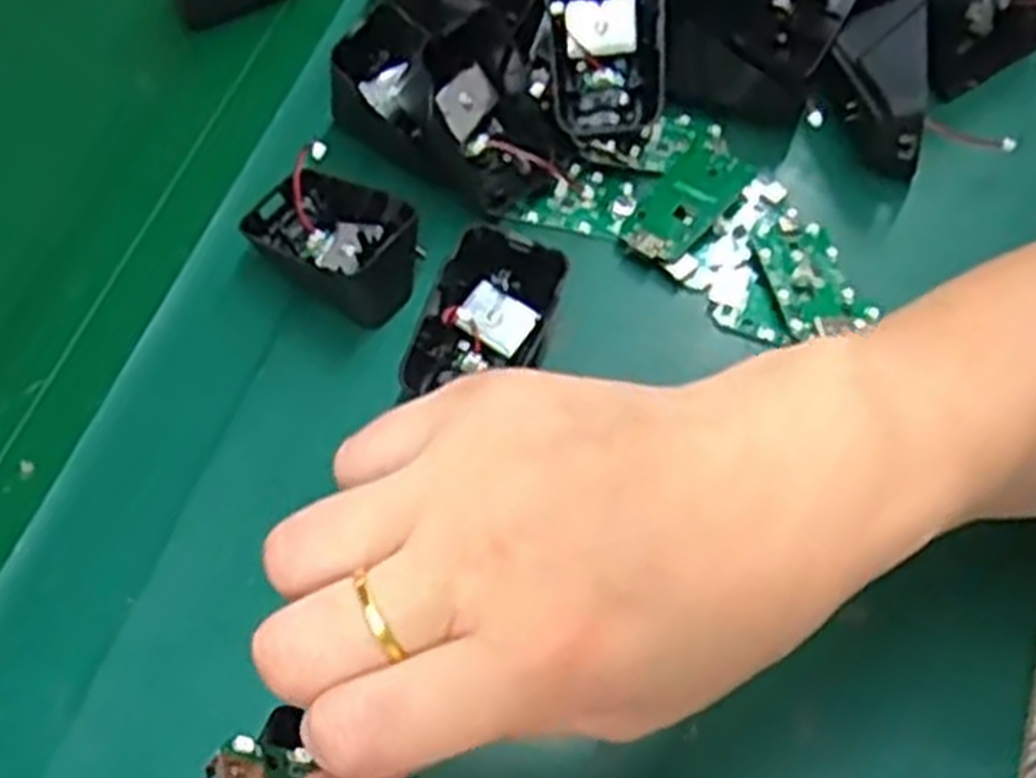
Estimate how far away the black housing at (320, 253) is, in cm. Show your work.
Endpoints: (263, 196), (411, 295)
True size ~ 7.0 cm
Size in the image = sqrt((411 - 263)**2 + (295 - 196)**2) = 178 px
Focal length ~ 1070 px
Distance from the camera = focal length * true size / size in the image = 1070 * 7.0 / 178 = 42.1 cm
